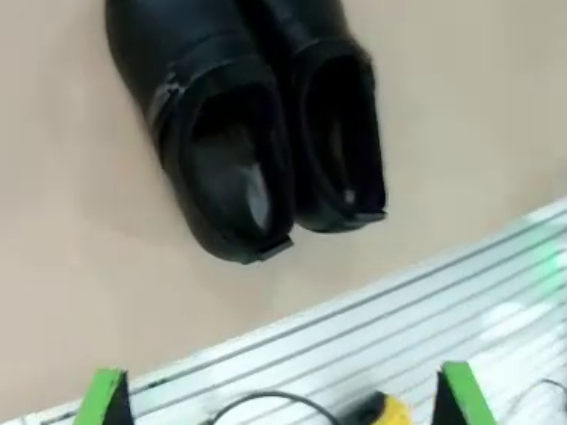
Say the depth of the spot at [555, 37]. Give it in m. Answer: Roughly 0.532 m
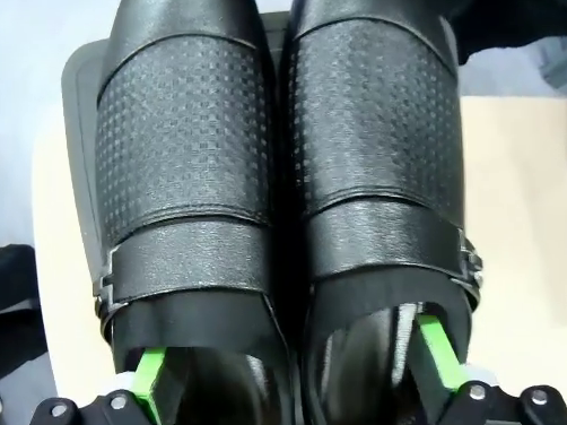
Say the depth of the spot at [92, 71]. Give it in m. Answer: Roughly 0.192 m
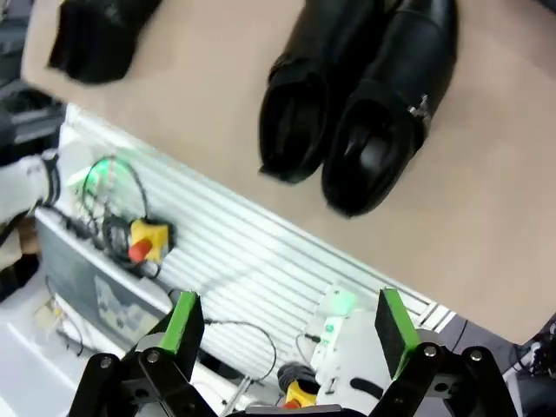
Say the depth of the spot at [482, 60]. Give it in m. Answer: Roughly 0.257 m
